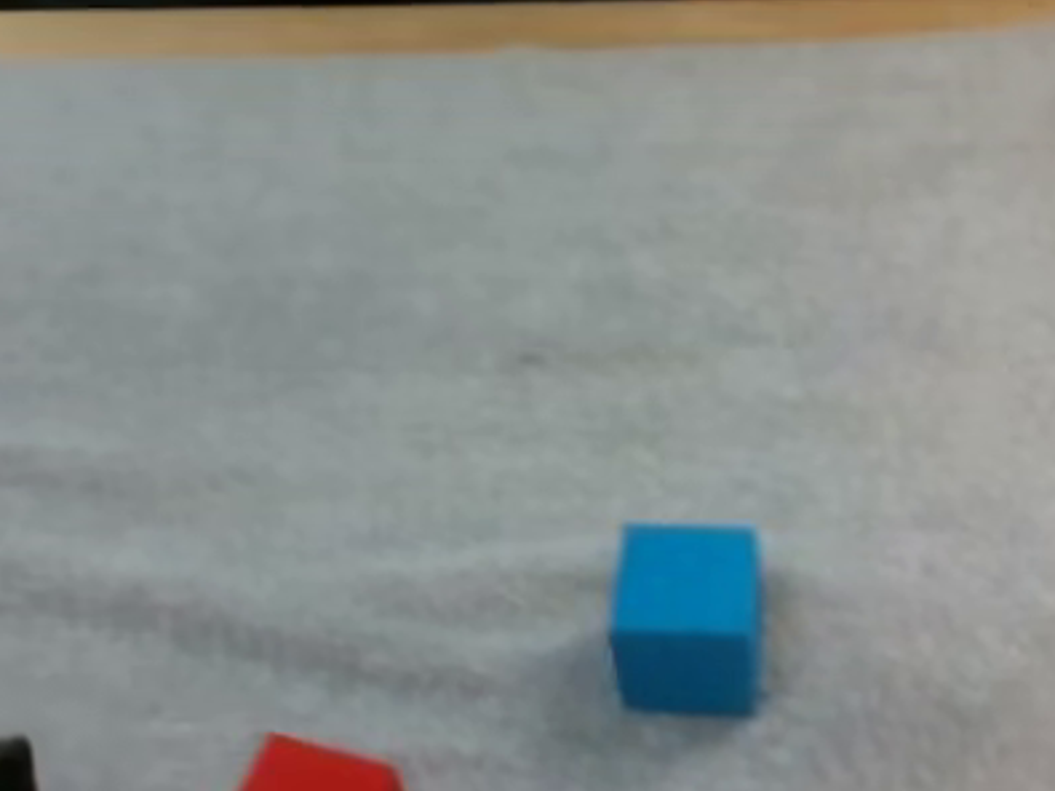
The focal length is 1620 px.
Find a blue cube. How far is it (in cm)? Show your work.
Pixel: (690, 583)
Edges: (686, 527), (686, 712)
Apparent span = 712 − 527 = 185 px
True span ≈ 5.4 cm
Depth = focal length × true span / apparent span = 1620 × 5.4 / 185 = 47.3 cm
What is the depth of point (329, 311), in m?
0.624
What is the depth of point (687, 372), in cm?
57.2
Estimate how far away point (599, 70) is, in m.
0.705
